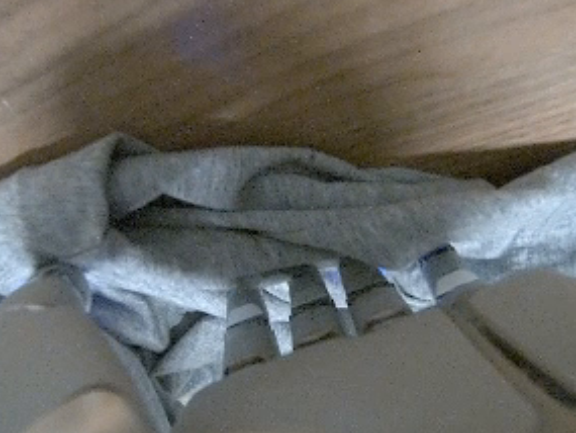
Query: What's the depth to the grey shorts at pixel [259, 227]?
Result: The grey shorts at pixel [259, 227] sits about 123 mm away.
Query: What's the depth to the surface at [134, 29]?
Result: The surface at [134, 29] sits about 94 mm away.
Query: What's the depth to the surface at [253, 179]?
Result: The surface at [253, 179] sits about 122 mm away.
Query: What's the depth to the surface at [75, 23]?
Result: The surface at [75, 23] sits about 92 mm away.
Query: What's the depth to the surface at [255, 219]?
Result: The surface at [255, 219] sits about 122 mm away.
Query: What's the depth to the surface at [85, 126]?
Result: The surface at [85, 126] sits about 115 mm away.
